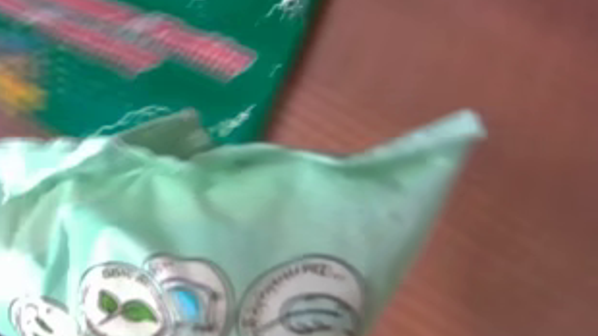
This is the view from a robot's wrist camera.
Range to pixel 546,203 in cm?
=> 19.2 centimetres.
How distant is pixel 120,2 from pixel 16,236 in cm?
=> 10.8 centimetres.
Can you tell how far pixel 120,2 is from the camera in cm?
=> 18.7 centimetres.
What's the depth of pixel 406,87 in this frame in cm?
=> 19.2 centimetres.
